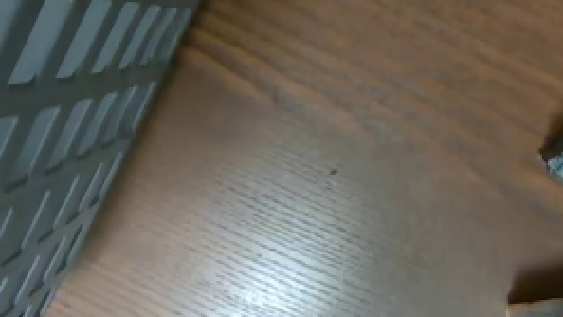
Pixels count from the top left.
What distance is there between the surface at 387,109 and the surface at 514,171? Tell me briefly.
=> Straight line: 73 millimeters.
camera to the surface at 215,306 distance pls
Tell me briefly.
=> It's 349 millimeters away.
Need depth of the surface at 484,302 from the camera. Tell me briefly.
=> It's 317 millimeters away.
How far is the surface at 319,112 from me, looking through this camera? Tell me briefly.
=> It's 322 millimeters away.
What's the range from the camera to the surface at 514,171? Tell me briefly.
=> It's 305 millimeters away.
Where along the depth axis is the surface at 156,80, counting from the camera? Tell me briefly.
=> Depth: 302 millimeters.
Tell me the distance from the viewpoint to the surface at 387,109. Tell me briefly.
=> It's about 314 millimeters away.
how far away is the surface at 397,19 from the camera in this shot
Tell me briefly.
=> I'd say 307 millimeters.
